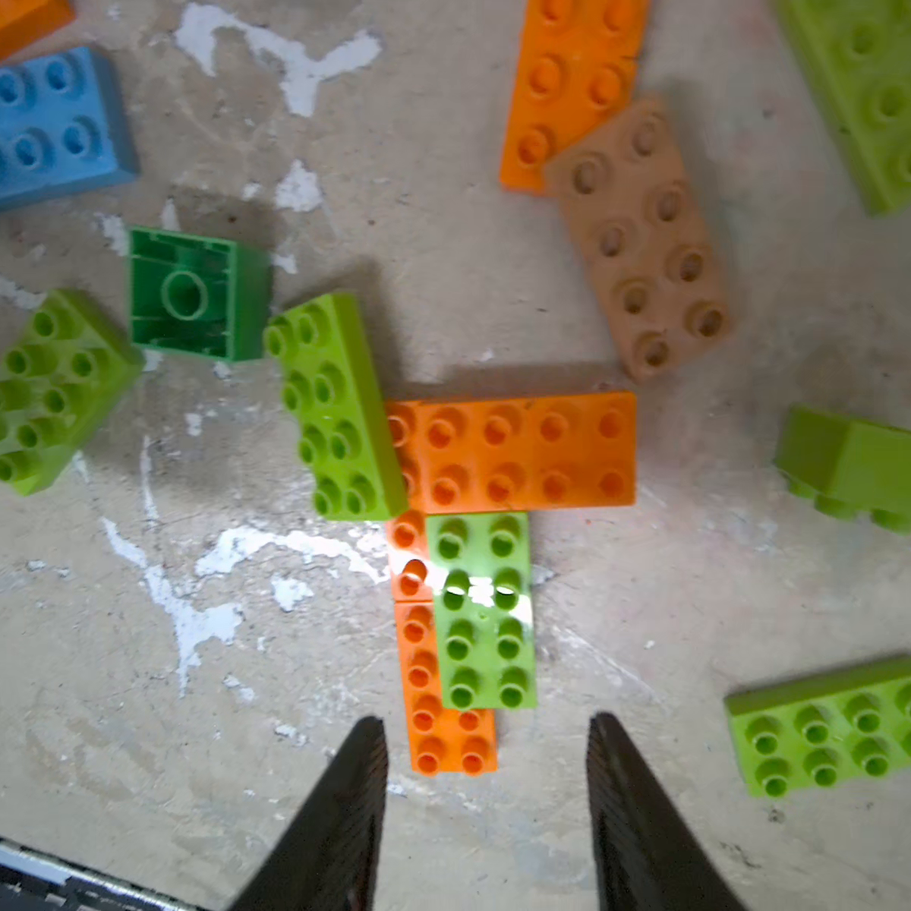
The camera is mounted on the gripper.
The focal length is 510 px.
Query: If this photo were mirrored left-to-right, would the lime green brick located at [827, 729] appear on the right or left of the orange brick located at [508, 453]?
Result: left
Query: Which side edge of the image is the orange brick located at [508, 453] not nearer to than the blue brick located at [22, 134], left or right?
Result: left
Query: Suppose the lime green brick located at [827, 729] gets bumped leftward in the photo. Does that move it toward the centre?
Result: yes
